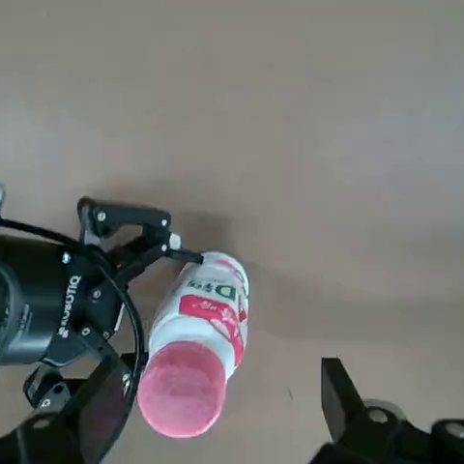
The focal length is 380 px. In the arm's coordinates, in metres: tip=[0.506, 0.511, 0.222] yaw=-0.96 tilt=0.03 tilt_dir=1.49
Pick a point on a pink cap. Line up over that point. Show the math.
Pink cap: at (183, 387)
Where the gripper would land: (235, 304)
Error right in the picture ≈ -0.020 m
Error up in the picture ≈ -0.019 m
Picture right, in the arm's axes = (cos(yaw), sin(yaw)) = (cos(-0.96), sin(-0.96)) = (0.574, -0.819)
Picture up, in the arm's axes = (-sin(yaw), cos(yaw)) = (0.819, 0.574)
Move = error right · picture right + error up · picture up = -0.020 · (0.574, -0.819) + (-0.019) · (0.819, 0.574) = (-0.027, 0.005) m
New position = tip + move = (0.506, 0.511) + (-0.027, 0.005) = (0.479, 0.516) m
Distance to move = √((-0.027)² + 0.005²) = 0.027 m
Already lined up (within 0.02 m)? 0.027 ≥ 0.02, so no
